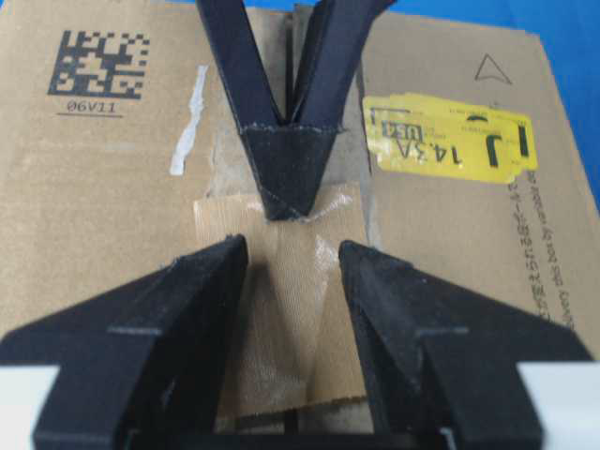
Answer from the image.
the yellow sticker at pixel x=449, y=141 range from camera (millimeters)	206
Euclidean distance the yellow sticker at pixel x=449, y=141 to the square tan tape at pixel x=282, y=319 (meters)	0.09
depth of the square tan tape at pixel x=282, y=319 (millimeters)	160
